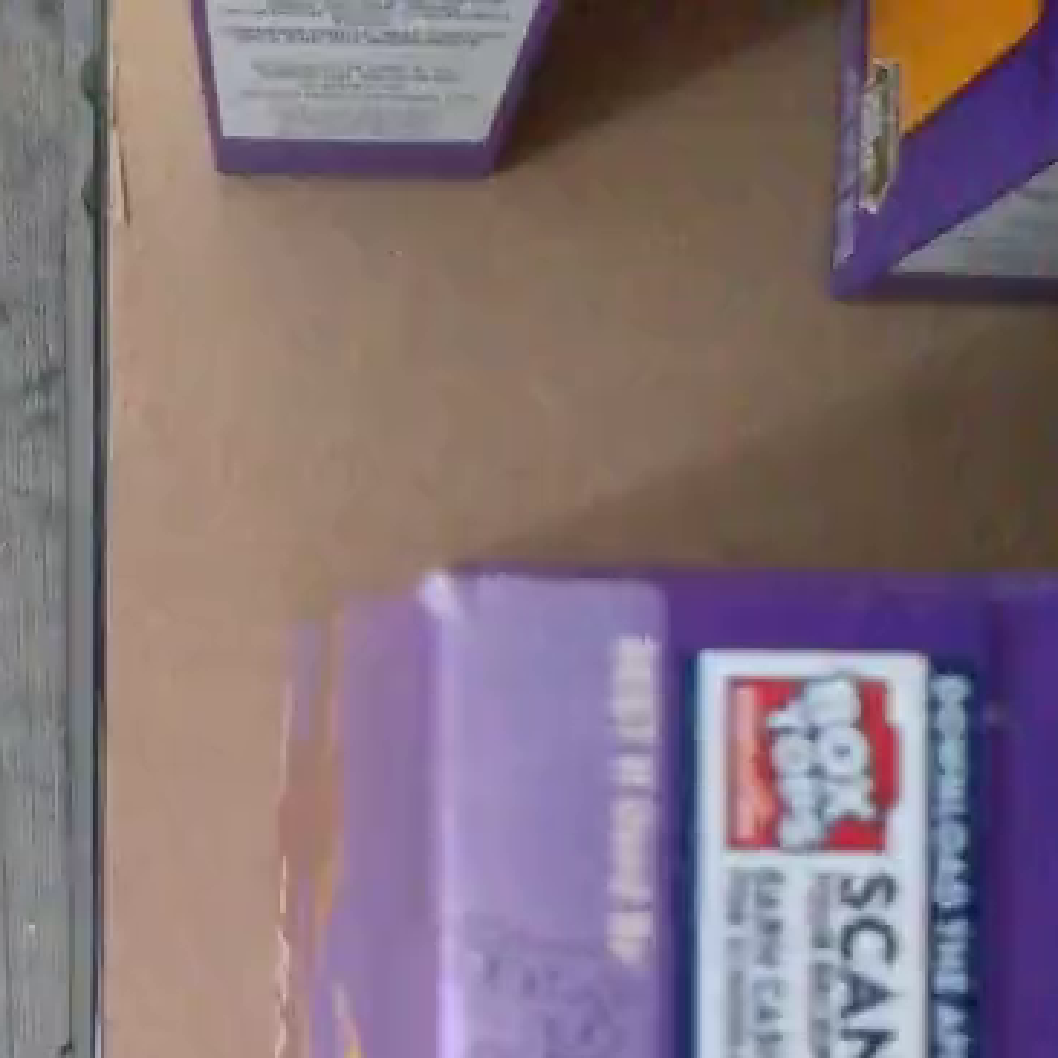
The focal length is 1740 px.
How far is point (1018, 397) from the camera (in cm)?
29.6
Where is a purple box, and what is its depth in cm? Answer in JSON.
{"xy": [388, 88], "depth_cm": 24.9}
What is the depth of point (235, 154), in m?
0.282
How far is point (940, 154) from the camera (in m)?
0.243
